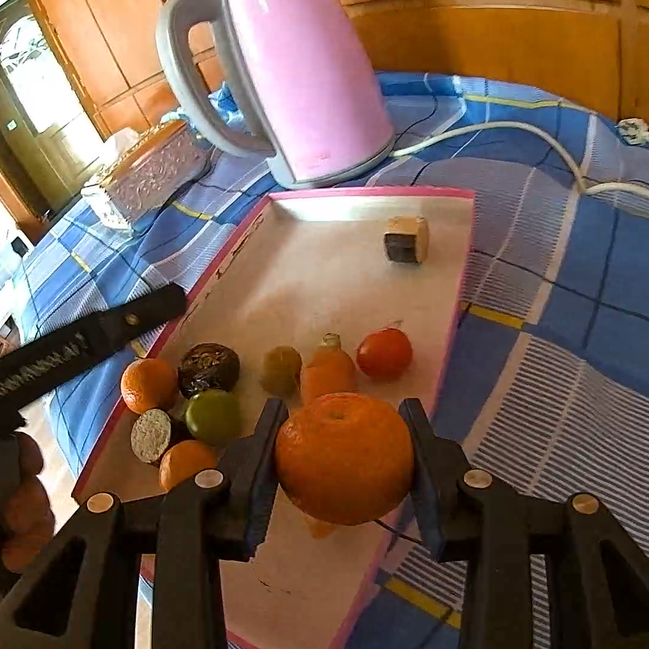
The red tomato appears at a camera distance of 19.0cm.
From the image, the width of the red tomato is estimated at 2.7cm.
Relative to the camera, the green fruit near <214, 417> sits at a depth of 19.0cm.
